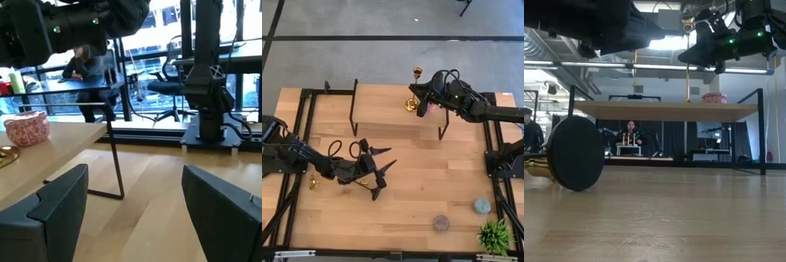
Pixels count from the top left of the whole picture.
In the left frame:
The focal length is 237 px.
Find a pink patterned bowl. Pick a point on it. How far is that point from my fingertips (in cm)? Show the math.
Where the fingertips would meet: at (134, 174), depth ≈ 11.0 cm
Pink patterned bowl: at (26, 127), depth ≈ 33.3 cm
Forward = object depth - fingertip depth = 33.3 - 11.0 = 22.3 cm
Right of the fingertips ≈ -13.2 cm
Down from the fingertips ≈ -2.7 cm
Total distance = √(forward² + right² + down²) = √(22.3² + (-13.2)² + (-2.7)²) = 26.1 cm
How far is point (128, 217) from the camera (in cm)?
38.8
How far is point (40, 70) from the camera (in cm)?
393.7
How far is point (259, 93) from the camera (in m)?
0.803
